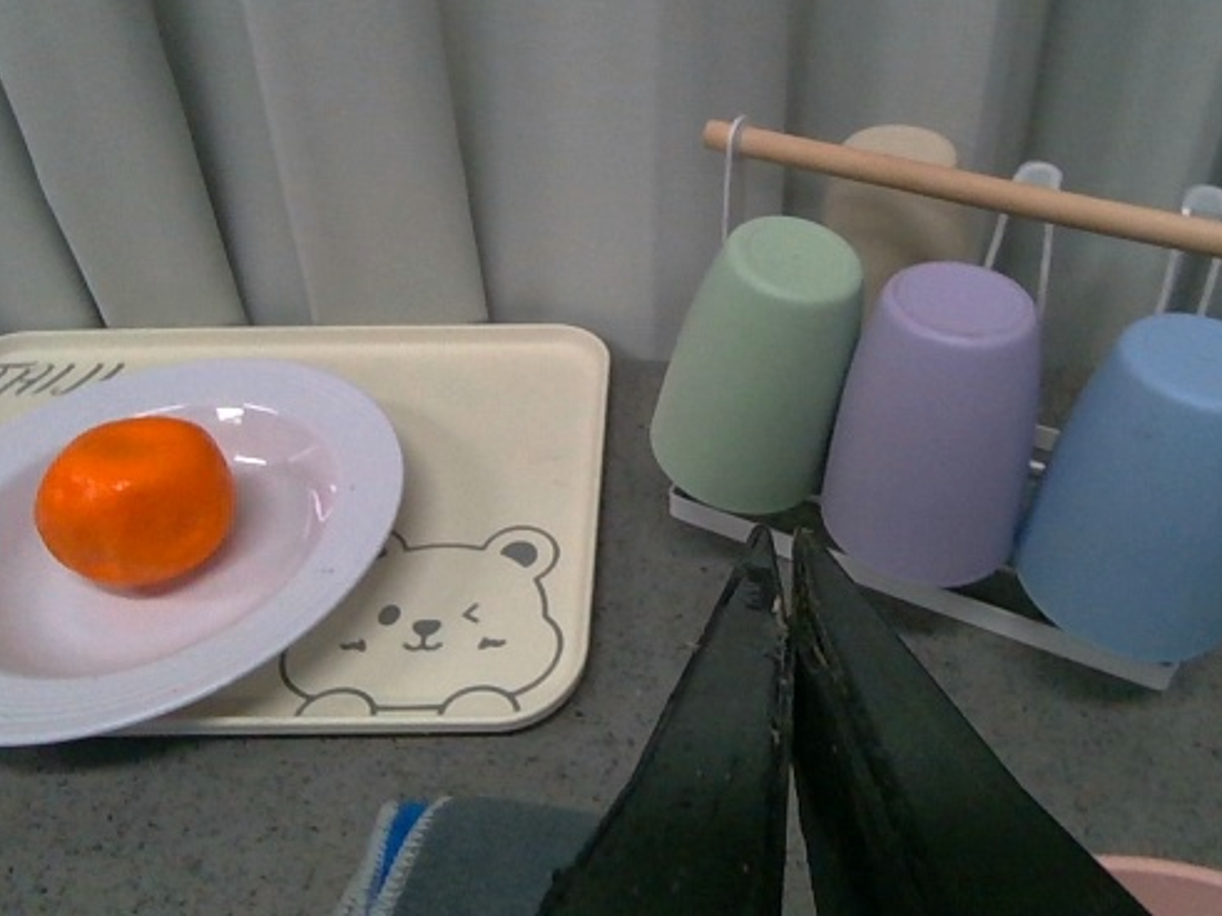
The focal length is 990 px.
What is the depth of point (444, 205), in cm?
55.1
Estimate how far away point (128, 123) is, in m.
0.506
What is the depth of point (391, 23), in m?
0.480
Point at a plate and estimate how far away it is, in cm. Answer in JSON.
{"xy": [3, 653], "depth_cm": 39.9}
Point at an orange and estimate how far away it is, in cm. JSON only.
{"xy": [135, 504], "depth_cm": 40.5}
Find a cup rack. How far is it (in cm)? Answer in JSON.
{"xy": [1203, 230], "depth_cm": 36.6}
